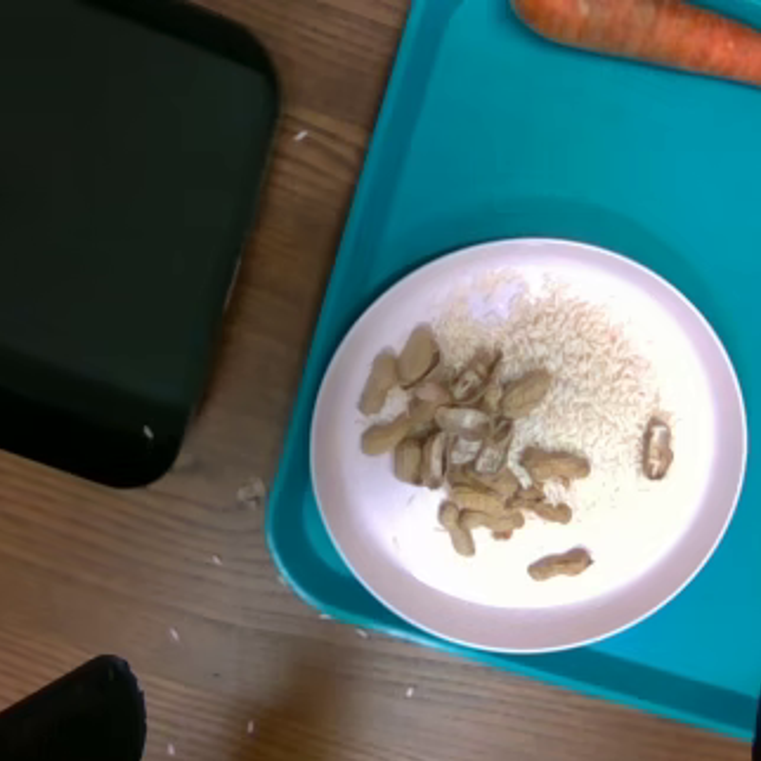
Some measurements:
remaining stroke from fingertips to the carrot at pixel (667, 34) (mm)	246
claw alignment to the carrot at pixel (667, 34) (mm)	79 right; 79 up
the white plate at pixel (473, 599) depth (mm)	364
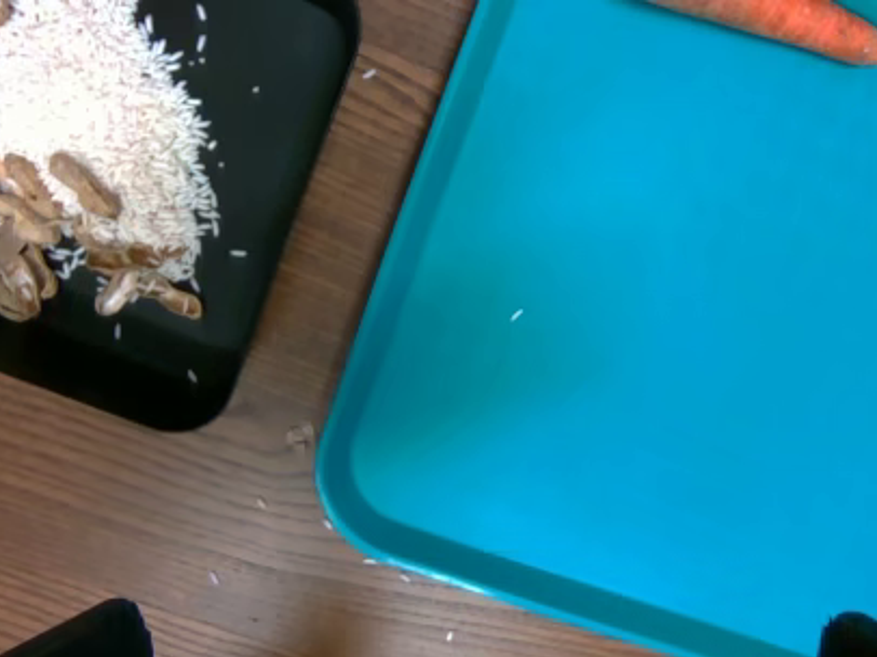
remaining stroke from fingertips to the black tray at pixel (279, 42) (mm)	238
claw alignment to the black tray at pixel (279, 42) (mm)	82 left; 75 up
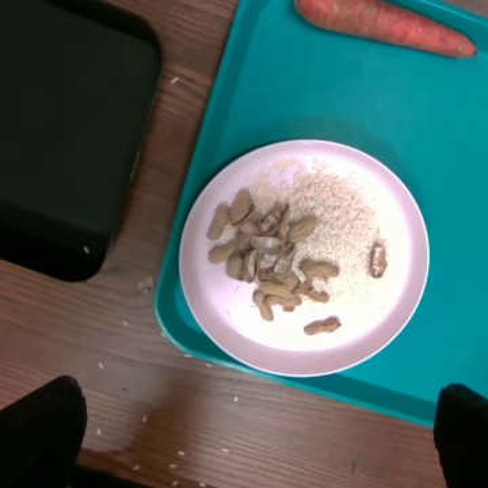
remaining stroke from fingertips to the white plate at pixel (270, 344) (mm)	220
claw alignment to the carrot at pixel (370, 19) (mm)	70 right; 78 up
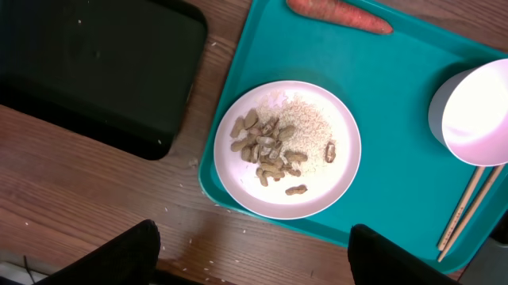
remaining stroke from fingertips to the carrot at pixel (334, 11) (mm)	243
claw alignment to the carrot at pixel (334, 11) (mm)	87 right; 79 up
